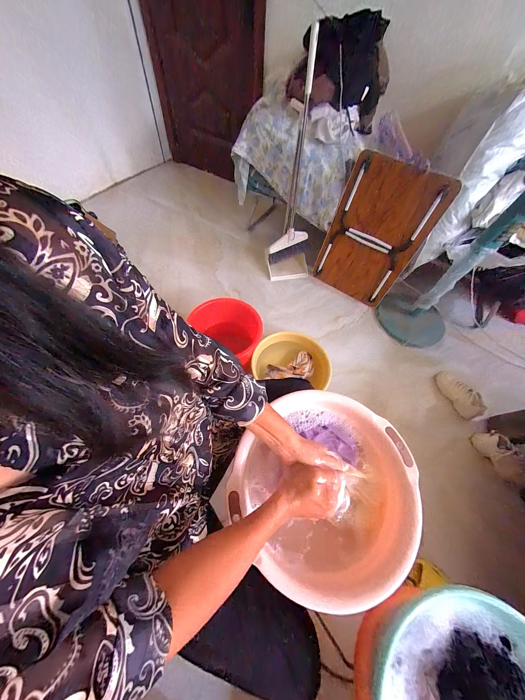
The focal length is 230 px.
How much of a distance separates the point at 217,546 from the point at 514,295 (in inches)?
65.56

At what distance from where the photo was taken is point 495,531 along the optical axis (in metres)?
0.840

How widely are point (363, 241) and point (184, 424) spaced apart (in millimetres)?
1416

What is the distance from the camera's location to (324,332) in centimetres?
132.1

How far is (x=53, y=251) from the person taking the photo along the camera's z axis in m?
0.167

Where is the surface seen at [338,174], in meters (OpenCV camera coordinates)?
(0.382, -0.879, 1.131)

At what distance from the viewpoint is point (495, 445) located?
1017mm

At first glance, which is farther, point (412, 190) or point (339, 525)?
point (412, 190)

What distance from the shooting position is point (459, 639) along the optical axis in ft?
1.271

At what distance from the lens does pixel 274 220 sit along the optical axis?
1483 mm

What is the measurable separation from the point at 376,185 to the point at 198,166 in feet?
4.597

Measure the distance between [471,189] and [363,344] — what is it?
84.1cm

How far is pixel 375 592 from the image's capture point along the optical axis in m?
0.376

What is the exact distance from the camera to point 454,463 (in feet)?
3.425

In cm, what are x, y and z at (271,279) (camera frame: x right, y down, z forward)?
(5.7, -45.4, 146.2)

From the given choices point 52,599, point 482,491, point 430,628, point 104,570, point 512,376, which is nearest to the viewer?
point 52,599

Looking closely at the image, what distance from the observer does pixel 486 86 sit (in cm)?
104.2

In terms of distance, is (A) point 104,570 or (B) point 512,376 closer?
(A) point 104,570

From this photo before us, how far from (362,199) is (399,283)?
0.518 metres

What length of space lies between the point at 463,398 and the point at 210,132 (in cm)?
216.2

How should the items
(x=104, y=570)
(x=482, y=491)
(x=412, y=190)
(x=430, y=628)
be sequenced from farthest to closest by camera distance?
(x=412, y=190), (x=482, y=491), (x=430, y=628), (x=104, y=570)

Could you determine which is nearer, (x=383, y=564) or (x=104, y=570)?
(x=104, y=570)

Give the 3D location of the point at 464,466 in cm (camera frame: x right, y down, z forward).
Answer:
(92.3, 53.2, 103.2)
